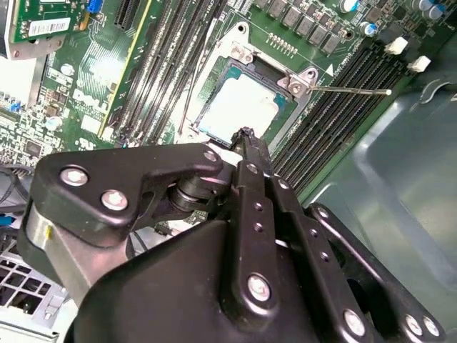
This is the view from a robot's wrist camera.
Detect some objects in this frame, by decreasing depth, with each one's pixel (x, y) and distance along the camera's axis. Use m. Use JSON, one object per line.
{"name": "blue capacitor", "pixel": [52, 123], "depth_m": 0.214}
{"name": "green expansion card", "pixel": [310, 78], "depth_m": 0.199}
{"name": "blue capacitor", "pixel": [369, 29], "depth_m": 0.174}
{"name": "white plastic connector", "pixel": [420, 64], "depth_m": 0.174}
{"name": "white plastic connector", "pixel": [396, 47], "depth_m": 0.170}

